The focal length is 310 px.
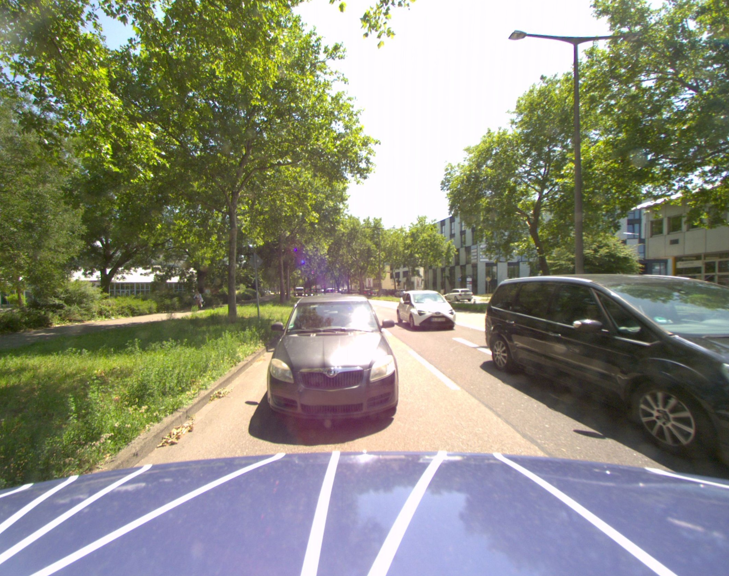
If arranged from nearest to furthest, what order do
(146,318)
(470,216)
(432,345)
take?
1. (432,345)
2. (146,318)
3. (470,216)

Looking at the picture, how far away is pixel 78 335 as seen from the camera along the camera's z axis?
10.9 metres

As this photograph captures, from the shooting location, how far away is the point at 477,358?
761 centimetres

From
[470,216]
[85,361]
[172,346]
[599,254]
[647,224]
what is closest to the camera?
[85,361]

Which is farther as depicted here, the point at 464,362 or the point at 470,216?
the point at 470,216

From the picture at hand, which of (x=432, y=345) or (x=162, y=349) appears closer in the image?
(x=162, y=349)

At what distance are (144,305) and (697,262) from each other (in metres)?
42.1

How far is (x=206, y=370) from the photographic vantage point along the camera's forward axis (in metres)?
5.06

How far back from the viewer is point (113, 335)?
10359 mm

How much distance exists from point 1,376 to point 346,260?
60.3m

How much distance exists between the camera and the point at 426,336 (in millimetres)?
11003

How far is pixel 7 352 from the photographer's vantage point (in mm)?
6880

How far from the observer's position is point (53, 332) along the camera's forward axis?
1135 cm

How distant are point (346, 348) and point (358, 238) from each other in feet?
162

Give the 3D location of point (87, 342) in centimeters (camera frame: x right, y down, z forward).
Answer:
(-836, 164, 874)

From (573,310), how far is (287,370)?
146 inches

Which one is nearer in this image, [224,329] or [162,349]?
[162,349]

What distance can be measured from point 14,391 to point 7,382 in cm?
102

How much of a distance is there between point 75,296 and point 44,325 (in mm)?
2727

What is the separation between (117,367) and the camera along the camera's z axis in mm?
5909

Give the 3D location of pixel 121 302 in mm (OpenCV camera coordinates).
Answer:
(-14878, 845, 17932)

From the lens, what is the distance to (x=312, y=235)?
29.7 m

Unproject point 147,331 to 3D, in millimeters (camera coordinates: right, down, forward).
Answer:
(-8189, 1636, 11140)
